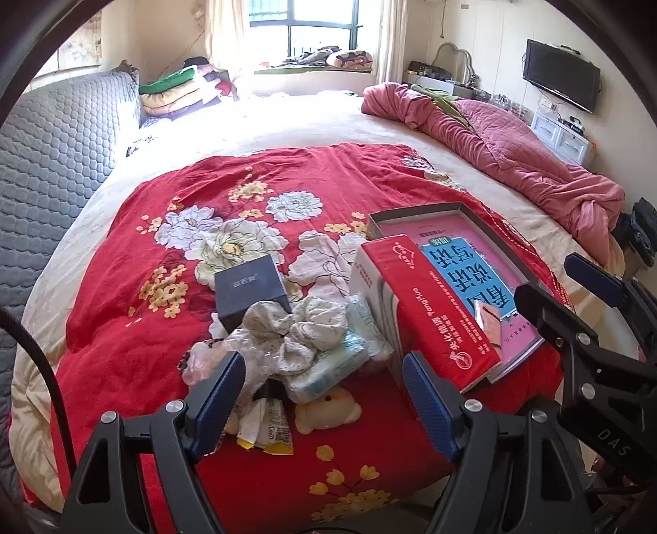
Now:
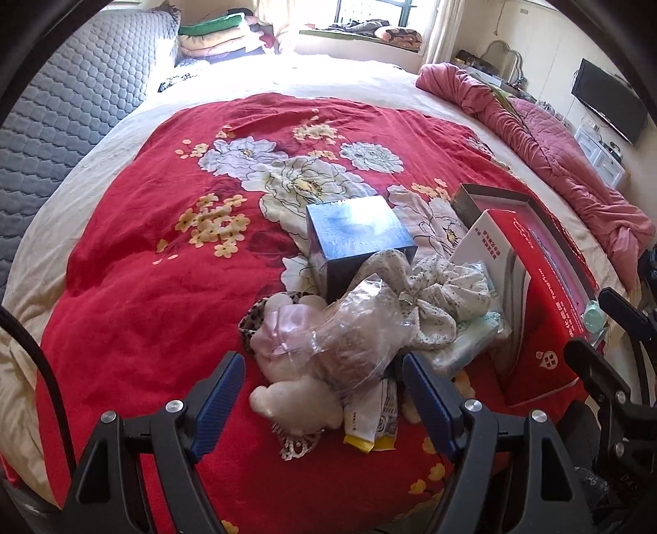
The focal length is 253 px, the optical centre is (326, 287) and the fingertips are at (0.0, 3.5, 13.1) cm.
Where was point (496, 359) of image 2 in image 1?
[393, 376]
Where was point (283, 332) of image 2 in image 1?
[197, 368]
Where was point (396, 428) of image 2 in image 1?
[289, 437]
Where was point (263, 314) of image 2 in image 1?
[189, 358]
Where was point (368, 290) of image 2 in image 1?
[235, 336]
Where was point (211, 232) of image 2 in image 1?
[162, 298]
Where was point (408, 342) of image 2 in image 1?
[275, 370]
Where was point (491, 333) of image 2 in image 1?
[356, 357]
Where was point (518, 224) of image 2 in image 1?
[400, 248]
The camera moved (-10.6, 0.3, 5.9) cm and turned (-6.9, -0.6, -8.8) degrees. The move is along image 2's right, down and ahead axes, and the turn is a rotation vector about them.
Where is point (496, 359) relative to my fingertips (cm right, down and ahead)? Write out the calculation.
Same point in image 1: (393, 376)
Lens distortion: too large to triangulate
Estimated depth ≈ 19.9 cm
Right of the camera ≈ 16.7 cm
Down from the camera ≈ 7.1 cm
Offset = (right, down, depth) - fingertips = (16.7, 7.1, 19.9) - (0.0, 3.5, 13.1) = (16.7, 3.6, 6.8) cm
Between the fingers? no
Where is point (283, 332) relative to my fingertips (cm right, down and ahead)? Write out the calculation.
Same point in image 1: (197, 368)
Lens distortion: too large to triangulate
Estimated depth ≈ 16.7 cm
Right of the camera = (x - centre x) * depth / focal length = (283 - 326) * 16.7 / 253 = -2.8 cm
Down from the camera = (y - centre y) * depth / focal length = (332 - 287) * 16.7 / 253 = 3.0 cm
Offset = (right, down, depth) - fingertips = (-2.8, 3.0, 16.7) - (0.0, 3.5, 13.1) = (-2.8, -0.5, 3.6) cm
Between the fingers? no
